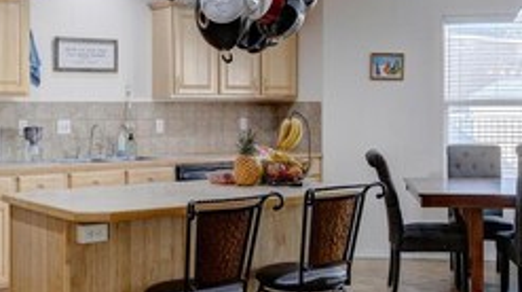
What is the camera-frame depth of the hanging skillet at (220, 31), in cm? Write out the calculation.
Edges: (195, 19), (246, 29)
Actual span across the line of sight ≈ 25.1 cm
Apparent span = √((246 − 195)² + (29 − 19)²) = 52 px
Focal length ≈ 790 px
Depth = focal length × actual span ÷ apparent span = 790 × 25.1 ÷ 52 = 381.3 cm
